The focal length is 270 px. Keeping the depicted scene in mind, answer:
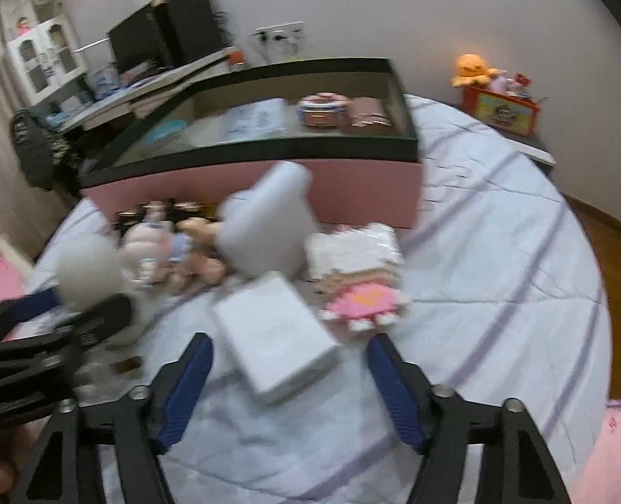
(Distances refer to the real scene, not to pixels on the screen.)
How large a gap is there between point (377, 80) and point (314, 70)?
0.08 m

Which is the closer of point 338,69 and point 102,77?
point 338,69

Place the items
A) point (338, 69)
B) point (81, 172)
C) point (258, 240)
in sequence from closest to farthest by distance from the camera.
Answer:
point (258, 240), point (338, 69), point (81, 172)

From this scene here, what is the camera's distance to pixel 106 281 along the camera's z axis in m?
0.10

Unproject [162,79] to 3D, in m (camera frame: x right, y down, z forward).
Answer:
(-0.568, -0.702, 0.814)

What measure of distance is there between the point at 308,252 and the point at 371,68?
0.886 ft

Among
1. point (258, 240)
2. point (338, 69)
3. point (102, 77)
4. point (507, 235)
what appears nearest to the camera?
point (258, 240)

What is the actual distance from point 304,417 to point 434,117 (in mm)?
303

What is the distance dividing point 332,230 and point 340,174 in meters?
0.04

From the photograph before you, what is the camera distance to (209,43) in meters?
0.97

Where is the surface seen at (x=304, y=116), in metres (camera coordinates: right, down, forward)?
(-0.004, -0.135, 0.250)

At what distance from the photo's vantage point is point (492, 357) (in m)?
0.10

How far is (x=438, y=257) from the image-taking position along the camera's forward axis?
0.14 metres

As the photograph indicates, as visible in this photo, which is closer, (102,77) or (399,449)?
(399,449)

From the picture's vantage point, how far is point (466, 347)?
10.8 centimetres

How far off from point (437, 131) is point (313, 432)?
0.27 metres

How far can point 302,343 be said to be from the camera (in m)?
0.11

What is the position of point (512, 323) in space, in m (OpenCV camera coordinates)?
(0.106, 0.034, 0.110)

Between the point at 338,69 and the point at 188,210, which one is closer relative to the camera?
the point at 188,210

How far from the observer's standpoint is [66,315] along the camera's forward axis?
0.312 ft

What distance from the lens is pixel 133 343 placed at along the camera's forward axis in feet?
0.42

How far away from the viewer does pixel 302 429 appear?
0.318ft

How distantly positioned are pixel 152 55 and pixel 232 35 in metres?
0.48
